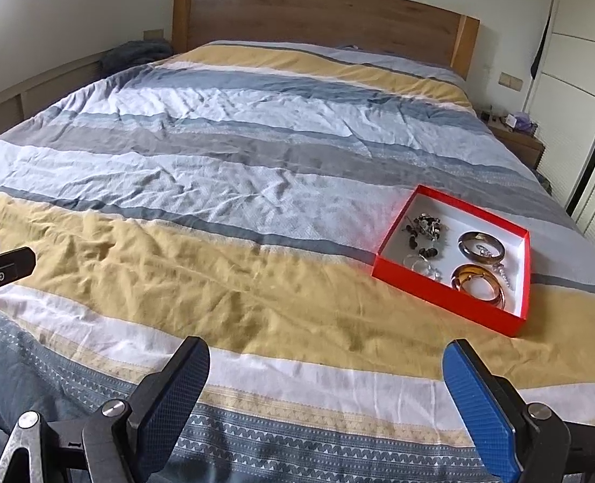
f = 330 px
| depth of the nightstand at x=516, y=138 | 150.9 centimetres |
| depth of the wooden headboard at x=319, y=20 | 160.9 centimetres |
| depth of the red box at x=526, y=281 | 36.4 centimetres |
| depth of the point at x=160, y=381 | 8.0 centimetres |
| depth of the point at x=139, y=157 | 60.4 centimetres |
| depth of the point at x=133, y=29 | 176.3 centimetres |
